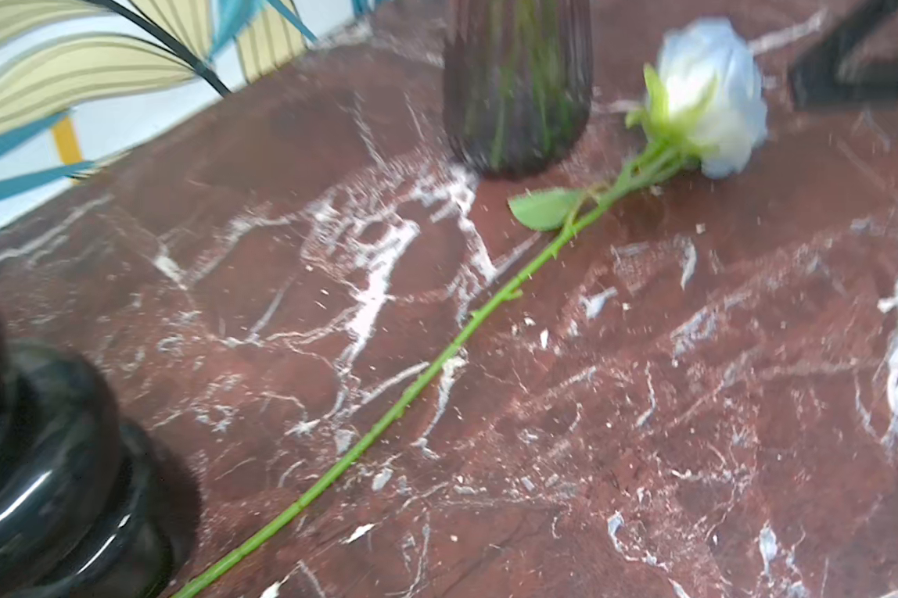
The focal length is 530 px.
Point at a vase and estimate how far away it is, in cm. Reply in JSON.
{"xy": [516, 76], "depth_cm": 32.1}
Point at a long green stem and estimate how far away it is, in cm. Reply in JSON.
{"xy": [651, 165], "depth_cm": 34.5}
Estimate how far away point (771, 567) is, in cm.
22.8
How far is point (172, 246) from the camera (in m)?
0.400
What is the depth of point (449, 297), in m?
0.333
